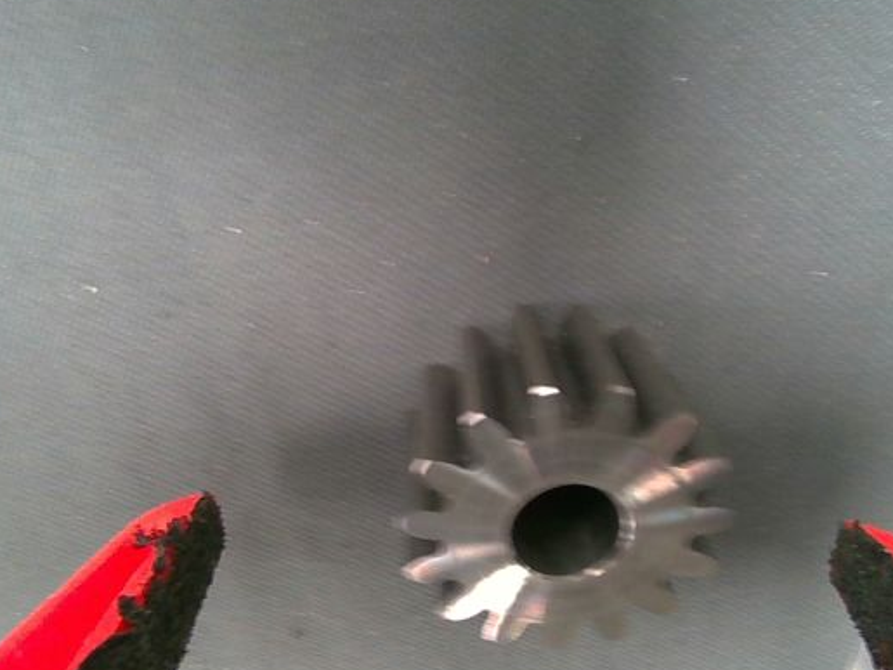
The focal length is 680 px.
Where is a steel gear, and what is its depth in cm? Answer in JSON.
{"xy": [562, 526], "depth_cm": 9.1}
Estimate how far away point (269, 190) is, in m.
0.086
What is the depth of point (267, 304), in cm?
9.3
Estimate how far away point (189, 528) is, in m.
0.085
